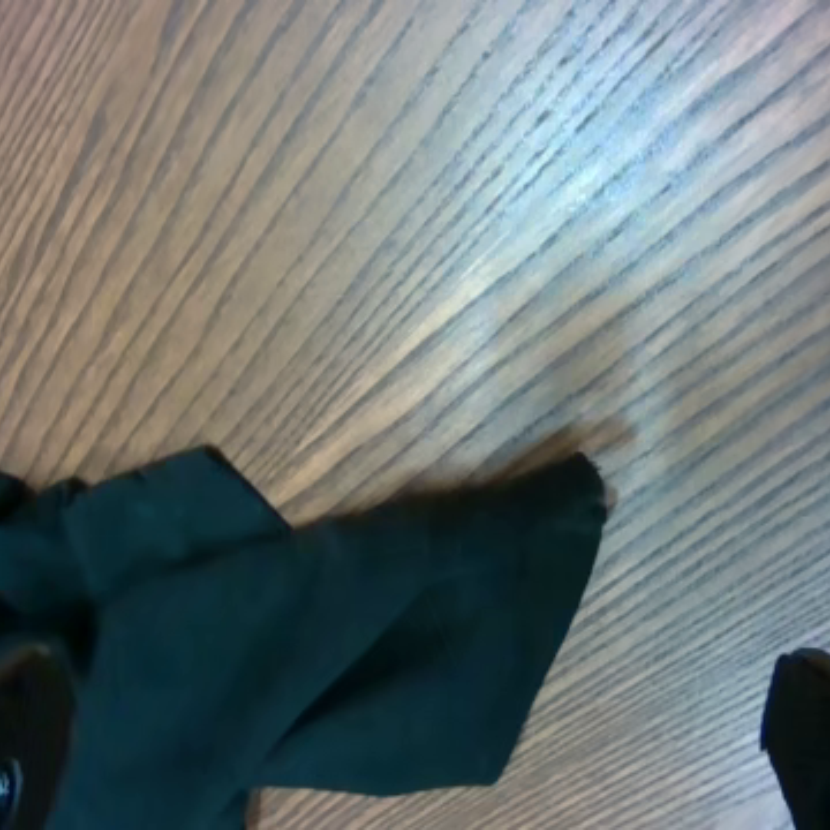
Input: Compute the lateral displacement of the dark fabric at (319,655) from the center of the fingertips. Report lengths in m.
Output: Best guess: 0.03m to the left.
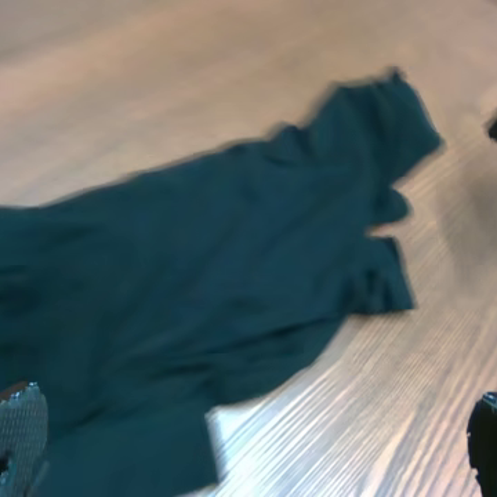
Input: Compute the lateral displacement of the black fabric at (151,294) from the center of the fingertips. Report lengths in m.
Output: Best guess: 0.09m to the left.
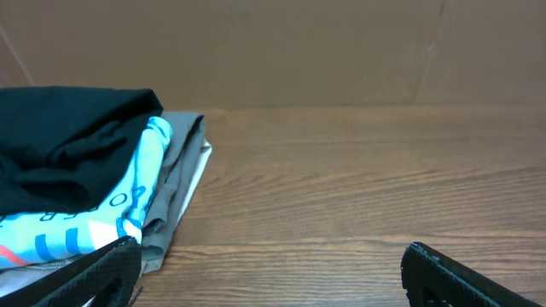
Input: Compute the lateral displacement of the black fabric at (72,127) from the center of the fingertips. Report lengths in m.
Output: Best guess: 0.20m to the left.
